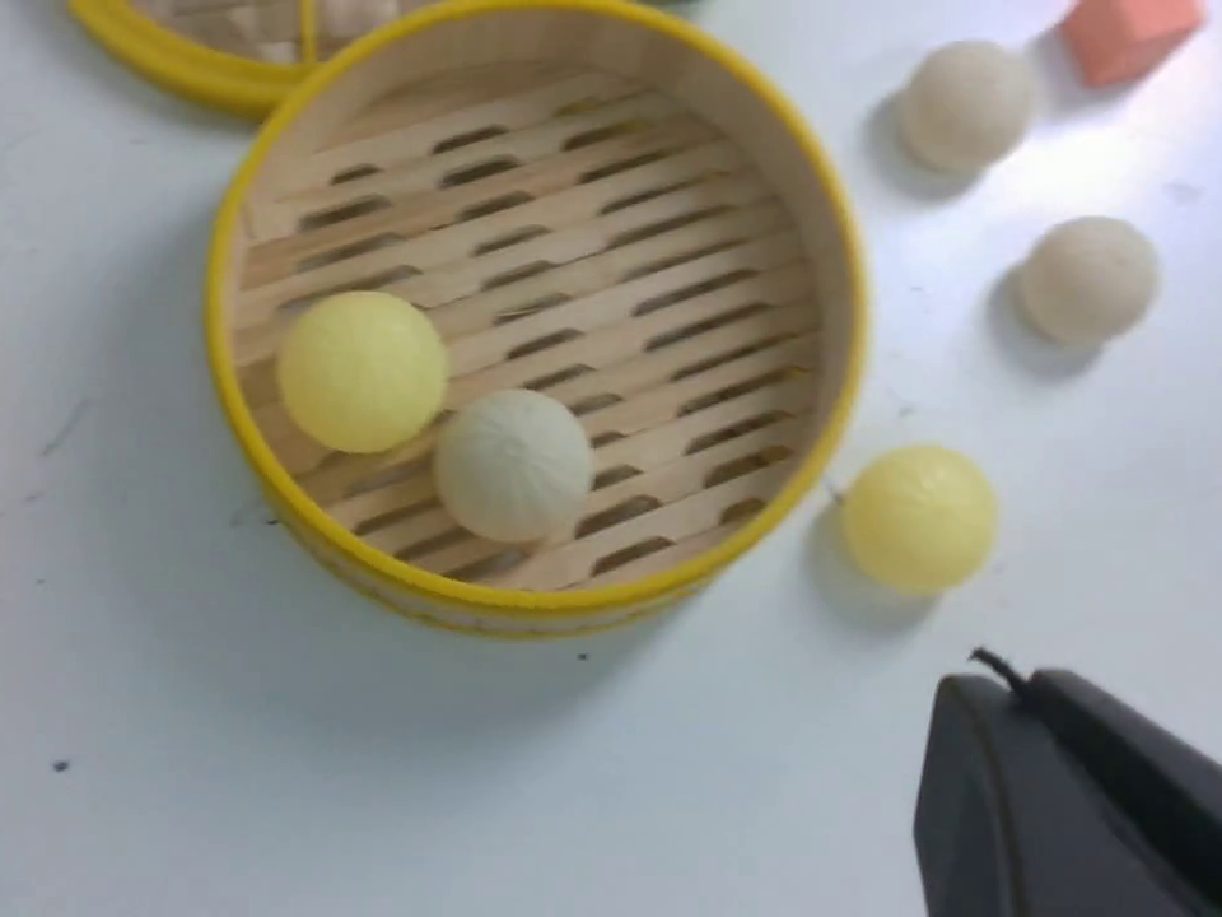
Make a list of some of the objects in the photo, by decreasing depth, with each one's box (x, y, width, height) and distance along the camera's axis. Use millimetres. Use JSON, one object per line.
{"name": "white round dumpling", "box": [899, 41, 136, 132], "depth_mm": 450}
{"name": "white round dumpling", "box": [1018, 217, 142, 129], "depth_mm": 436}
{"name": "yellow bamboo steamer basket", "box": [206, 0, 661, 637], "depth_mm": 433}
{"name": "yellow round dumpling", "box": [841, 446, 156, 150], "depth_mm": 401}
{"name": "yellow round dumpling", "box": [276, 292, 172, 161], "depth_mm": 368}
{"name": "white round dumpling", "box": [433, 390, 160, 153], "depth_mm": 364}

